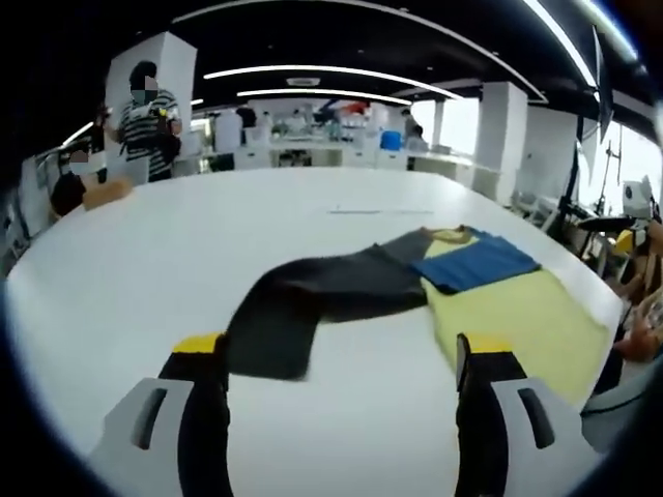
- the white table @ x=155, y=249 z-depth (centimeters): 34.0
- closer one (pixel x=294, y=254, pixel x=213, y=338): pixel x=213, y=338
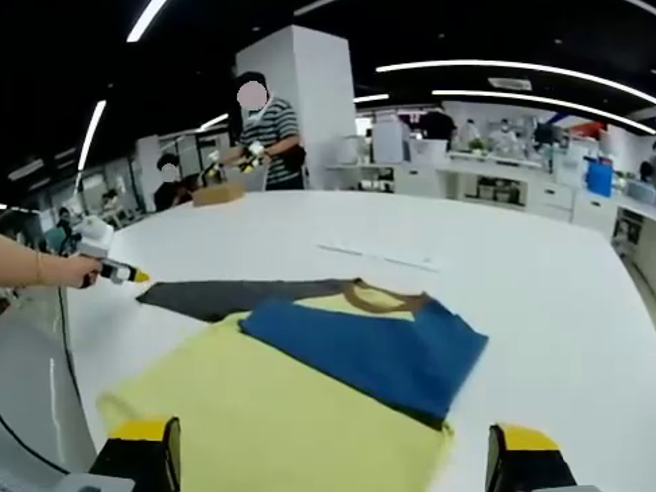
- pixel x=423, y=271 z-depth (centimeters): 49.2
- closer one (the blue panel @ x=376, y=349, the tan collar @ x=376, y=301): blue panel
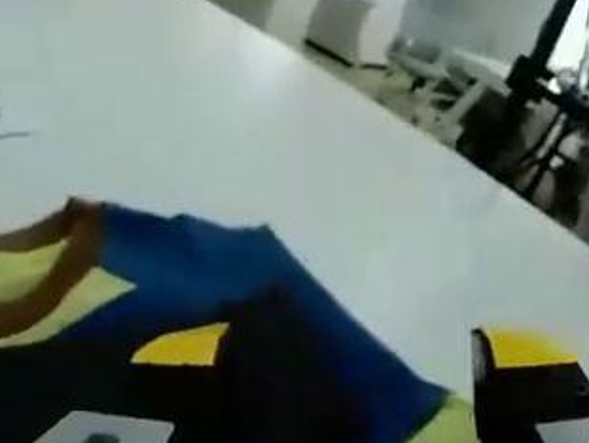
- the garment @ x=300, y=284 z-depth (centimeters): 22.1
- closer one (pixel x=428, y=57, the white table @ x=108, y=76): white table @ x=108, y=76
